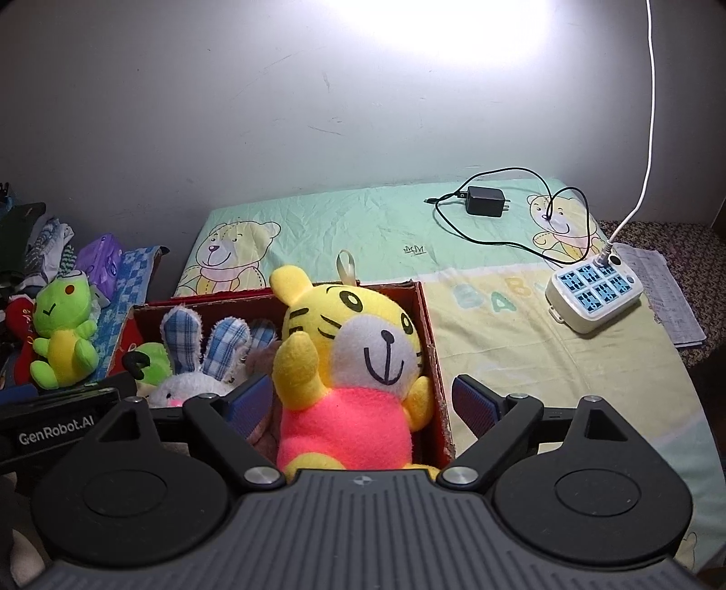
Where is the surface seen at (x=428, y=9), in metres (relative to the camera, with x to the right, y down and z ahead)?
(0.102, -0.455, 0.391)

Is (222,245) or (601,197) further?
(601,197)

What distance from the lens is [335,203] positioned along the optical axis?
605 mm

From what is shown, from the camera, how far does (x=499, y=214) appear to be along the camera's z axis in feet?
1.821

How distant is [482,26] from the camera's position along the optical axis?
0.410 m

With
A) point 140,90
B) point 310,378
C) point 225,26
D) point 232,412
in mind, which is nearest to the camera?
point 232,412

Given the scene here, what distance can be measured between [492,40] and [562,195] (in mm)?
341

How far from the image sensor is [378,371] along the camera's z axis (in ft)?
0.691

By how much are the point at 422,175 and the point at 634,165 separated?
1.910ft

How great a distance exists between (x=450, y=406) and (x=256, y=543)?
1.082ft

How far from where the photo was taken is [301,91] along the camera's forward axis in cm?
48.8

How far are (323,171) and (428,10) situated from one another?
14.02 inches

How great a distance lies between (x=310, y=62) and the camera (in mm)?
451

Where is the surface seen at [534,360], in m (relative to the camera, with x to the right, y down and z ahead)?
(0.204, 0.080, 0.367)

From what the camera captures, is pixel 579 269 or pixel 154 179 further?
pixel 154 179

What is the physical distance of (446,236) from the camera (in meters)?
0.527

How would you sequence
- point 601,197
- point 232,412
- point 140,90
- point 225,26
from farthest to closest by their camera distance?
1. point 601,197
2. point 140,90
3. point 225,26
4. point 232,412

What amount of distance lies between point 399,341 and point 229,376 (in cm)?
12.5

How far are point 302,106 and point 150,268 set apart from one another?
399 mm

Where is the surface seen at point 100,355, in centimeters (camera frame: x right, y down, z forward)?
(-42.1, 9.8, 41.3)

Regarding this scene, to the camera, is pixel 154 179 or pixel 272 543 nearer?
pixel 272 543

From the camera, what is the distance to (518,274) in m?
0.463

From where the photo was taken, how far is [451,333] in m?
0.404
